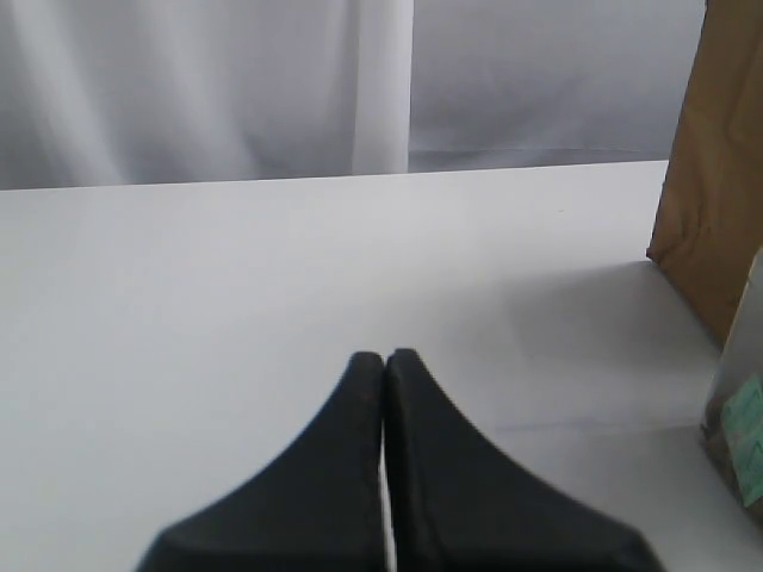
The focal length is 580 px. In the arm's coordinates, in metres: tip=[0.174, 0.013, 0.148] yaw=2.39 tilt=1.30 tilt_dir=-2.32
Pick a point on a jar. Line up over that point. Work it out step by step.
Jar: pixel (742, 417)
Going straight down, the gripper lands: below the image
Offset right in the image ≈ 0.171 m
Offset up in the image ≈ 0.108 m
Image right, in the arm's axes = (cos(yaw), sin(yaw)) = (cos(2.39), sin(2.39)) = (-0.731, 0.683)
Image up, in the arm's axes = (-sin(yaw), cos(yaw)) = (-0.683, -0.731)
Move = offset right × image right + offset up × image up = 0.171 × (-0.731, 0.683) + 0.108 × (-0.683, -0.731) = (-0.199, 0.038) m
New position = tip + move = (0.174, 0.013) + (-0.199, 0.038) = (-0.025, 0.051) m
Length of the move = √((-0.199)² + 0.038²) = 0.203 m
Lined up already (within 0.02 m)? 0.203 ≥ 0.02, so no
